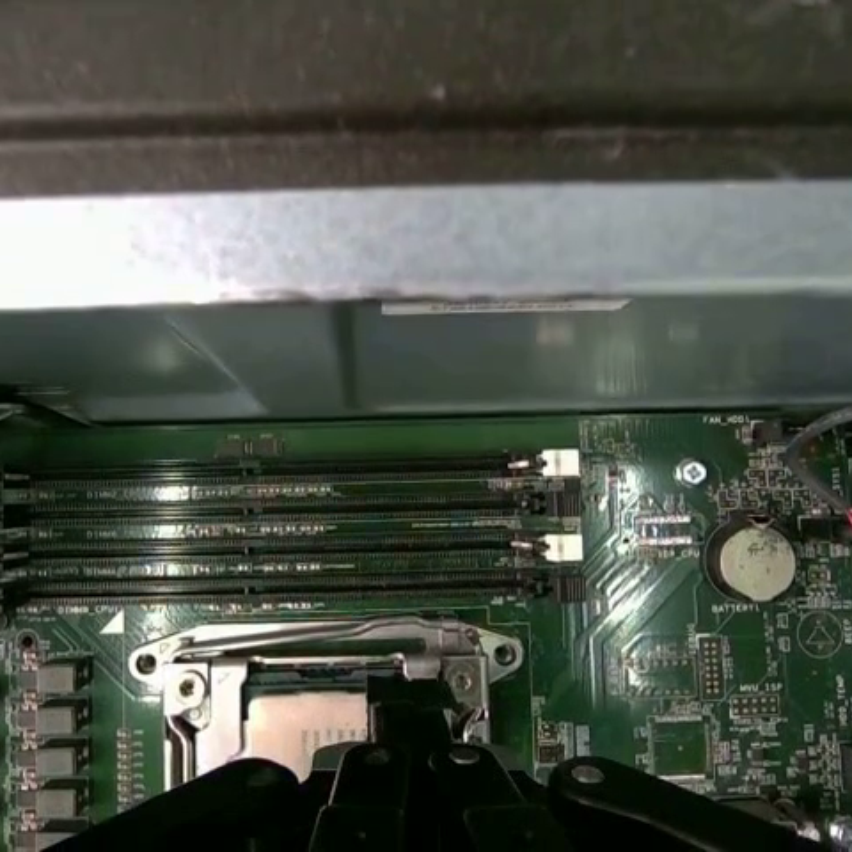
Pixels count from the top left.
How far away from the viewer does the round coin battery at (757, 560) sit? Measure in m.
approx. 0.181 m
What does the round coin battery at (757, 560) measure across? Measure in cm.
approx. 2.3 cm
